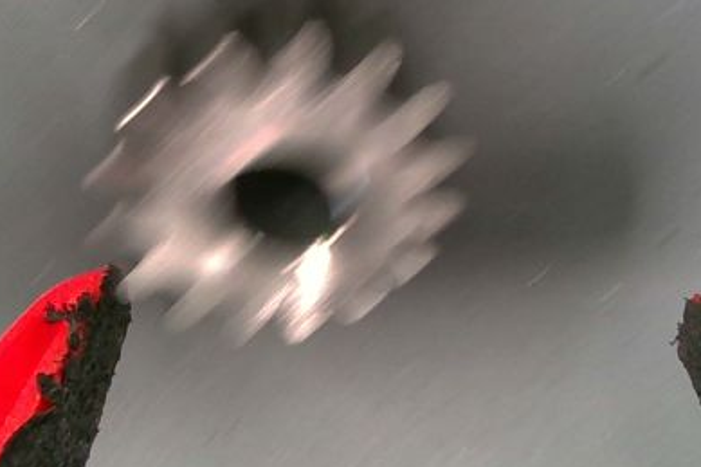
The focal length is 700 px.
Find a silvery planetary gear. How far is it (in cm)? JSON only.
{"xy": [240, 112], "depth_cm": 8.6}
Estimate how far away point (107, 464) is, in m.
0.14
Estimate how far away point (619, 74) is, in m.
0.11
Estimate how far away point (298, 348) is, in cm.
12.8
